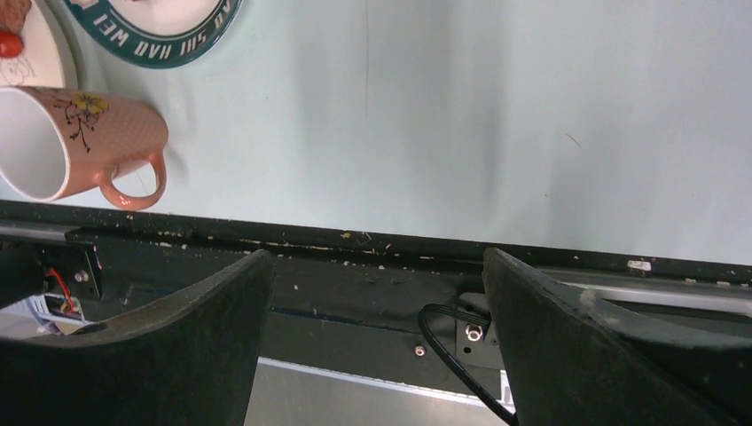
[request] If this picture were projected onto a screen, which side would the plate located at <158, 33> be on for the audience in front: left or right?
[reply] left
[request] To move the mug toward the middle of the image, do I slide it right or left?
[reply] right
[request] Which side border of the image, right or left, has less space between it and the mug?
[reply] left
